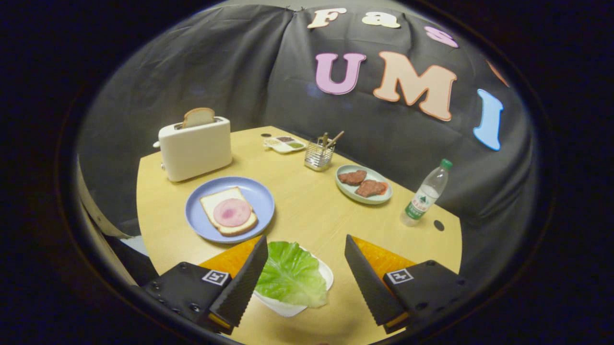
Find the depth of the spot at <238, 261>.
a) 12.9cm b) 8.8cm
b)
Find the depth of the spot at <407, 242>.
a) 33.4cm b) 54.8cm c) 20.4cm d) 89.9cm
a)
Find the depth of the spot at <424, 155>.
a) 148.1cm b) 55.2cm c) 33.7cm d) 90.4cm
b)
Find the depth of the spot at <285, 68>.
a) 136.2cm b) 75.4cm c) 246.0cm
b)
Find the depth of the spot at <217, 107>.
a) 71.8cm b) 114.9cm
a)
Find the depth of the spot at <183, 220>.
a) 44.9cm b) 26.9cm
b)
Measure the spot at <238, 261> to the spot at <424, 155>, straight line.
a) 50.9cm b) 35.0cm c) 74.0cm d) 24.1cm
c)
